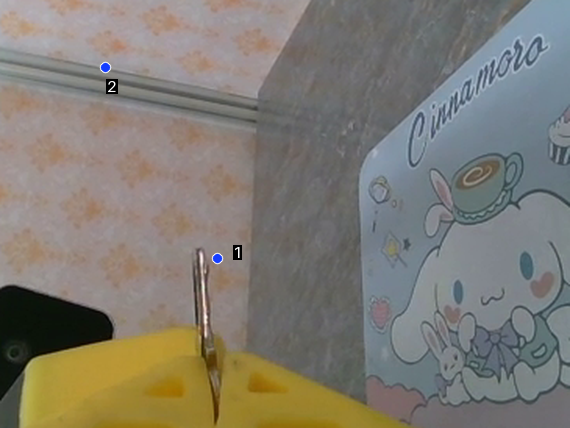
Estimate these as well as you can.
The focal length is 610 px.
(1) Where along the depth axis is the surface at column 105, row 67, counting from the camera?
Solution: ~847 millimeters
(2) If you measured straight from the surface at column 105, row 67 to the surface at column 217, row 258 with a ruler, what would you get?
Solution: ~318 millimeters
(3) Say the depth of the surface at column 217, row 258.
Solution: ~834 millimeters
